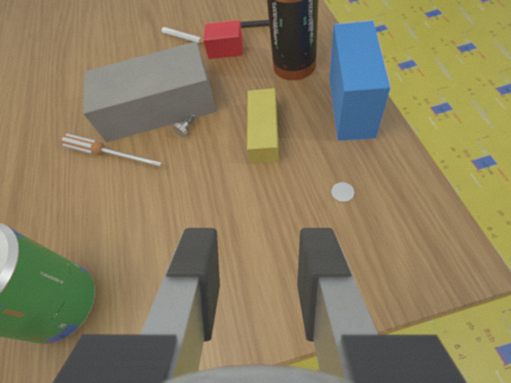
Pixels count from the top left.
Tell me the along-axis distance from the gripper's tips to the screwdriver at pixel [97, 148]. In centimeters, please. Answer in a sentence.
For the fingertips to be even with the screwdriver at pixel [97, 148], the arm must advance 29.2 centimeters.
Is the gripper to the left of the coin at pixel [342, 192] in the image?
yep
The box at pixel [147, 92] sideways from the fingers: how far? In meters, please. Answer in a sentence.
Centering the tool tip on the box at pixel [147, 92] calls for a sideways translation of 0.125 meters to the left.
